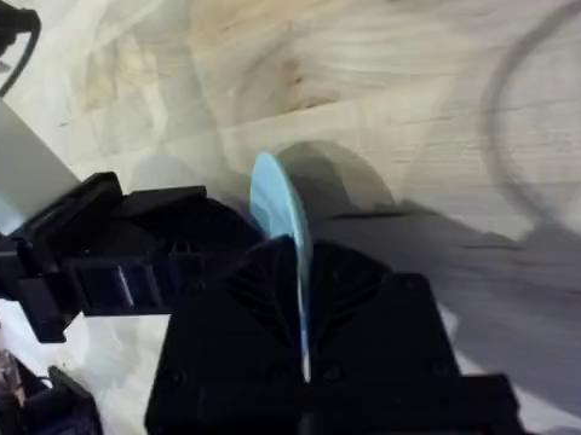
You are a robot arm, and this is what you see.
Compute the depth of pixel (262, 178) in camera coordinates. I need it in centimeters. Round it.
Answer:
24cm
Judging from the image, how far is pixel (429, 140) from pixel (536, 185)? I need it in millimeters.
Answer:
46mm
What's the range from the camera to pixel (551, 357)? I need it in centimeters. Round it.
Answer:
17cm
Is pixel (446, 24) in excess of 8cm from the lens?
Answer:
yes
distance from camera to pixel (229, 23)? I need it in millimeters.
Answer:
257mm
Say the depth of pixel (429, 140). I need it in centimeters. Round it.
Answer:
18cm
